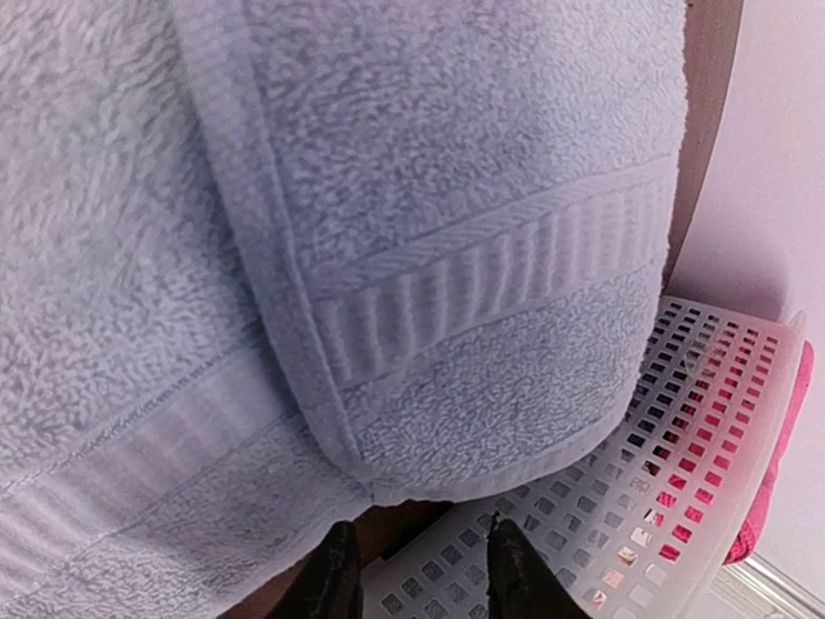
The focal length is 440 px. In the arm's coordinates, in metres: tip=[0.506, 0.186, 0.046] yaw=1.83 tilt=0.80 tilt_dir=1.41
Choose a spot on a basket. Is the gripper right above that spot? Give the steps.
Basket: pixel (637, 522)
Spot straight below the gripper: (375, 492)
Offset right in the picture ≈ 0.076 m
Offset up in the picture ≈ -0.061 m
Picture right, in the arm's axes = (cos(yaw), sin(yaw)) = (cos(1.83), sin(1.83)) = (-0.256, 0.967)
Picture up, in the arm's axes = (-sin(yaw), cos(yaw)) = (-0.967, -0.256)
Move = offset right × picture right + offset up × picture up = 0.076 × (-0.256, 0.967) + (-0.061) × (-0.967, -0.256) = (0.040, 0.089) m
New position = tip + move = (0.506, 0.186) + (0.040, 0.089) = (0.546, 0.275) m
Distance to move = √(0.040² + 0.089²) = 0.098 m
Lined up (within 0.02 m)? 0.098 ≥ 0.02, so no
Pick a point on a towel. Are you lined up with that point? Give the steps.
Towel: pixel (333, 250)
Spot straight below the gripper: (375, 492)
Offset right in the picture ≈ 0.003 m
Offset up in the picture ≈ 0.070 m
Picture right, in the arm's axes = (cos(yaw), sin(yaw)) = (cos(1.83), sin(1.83)) = (-0.256, 0.967)
Picture up, in the arm's axes = (-sin(yaw), cos(yaw)) = (-0.967, -0.256)
Move = offset right × picture right + offset up × picture up = 0.003 × (-0.256, 0.967) + 0.070 × (-0.967, -0.256) = (-0.068, -0.015) m
New position = tip + move = (0.506, 0.186) + (-0.068, -0.015) = (0.438, 0.171) m
Distance to move = √((-0.068)² + (-0.015)²) = 0.070 m
Lined up (within 0.02 m)? 0.070 ≥ 0.02, so no
